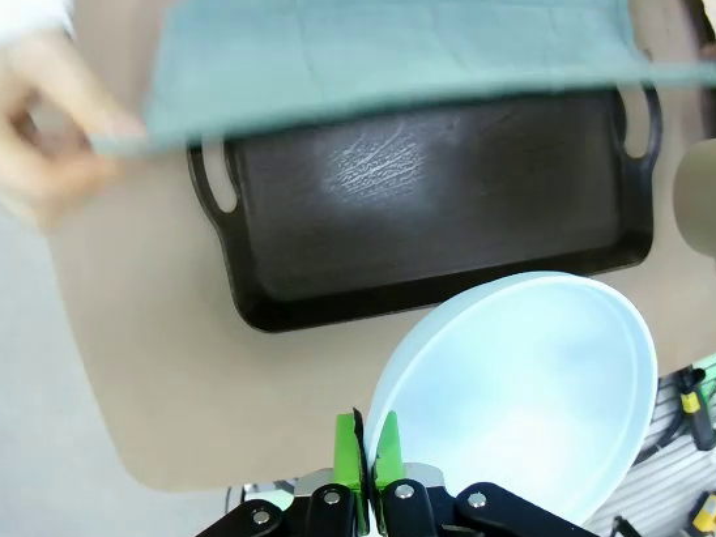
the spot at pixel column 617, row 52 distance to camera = 388 mm
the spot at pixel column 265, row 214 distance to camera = 385 mm
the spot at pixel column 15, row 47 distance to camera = 153 mm
